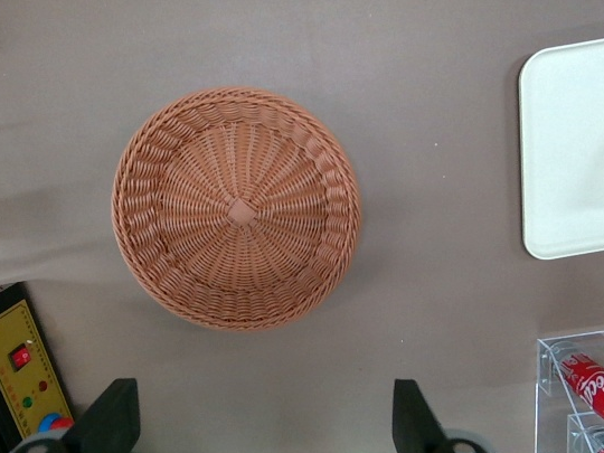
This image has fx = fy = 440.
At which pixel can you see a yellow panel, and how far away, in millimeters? <15, 365>, 528 mm
